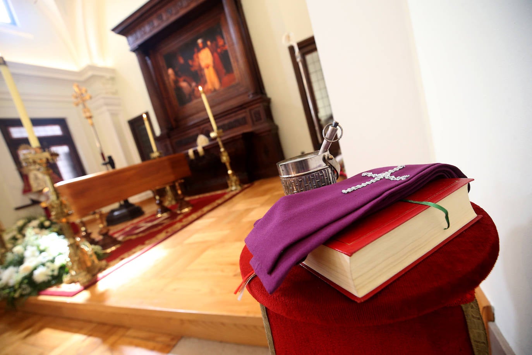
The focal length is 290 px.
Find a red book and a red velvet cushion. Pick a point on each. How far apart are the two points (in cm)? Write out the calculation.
Red book: pixel (392, 239), depth: about 42.0 cm
Red velvet cushion: pixel (397, 295), depth: about 39.7 cm
Difference in the image plane: about 7.3 cm
Depth difference = 42.0 - 39.7 = 2.3 cm
Total distance = sqrt(difference in the image plane^2 + depth difference^2) = sqrt(7.3^2 + 2.3^2) = 7.7 cm
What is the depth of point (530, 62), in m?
0.460
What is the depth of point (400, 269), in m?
0.430
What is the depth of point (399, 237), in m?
0.425
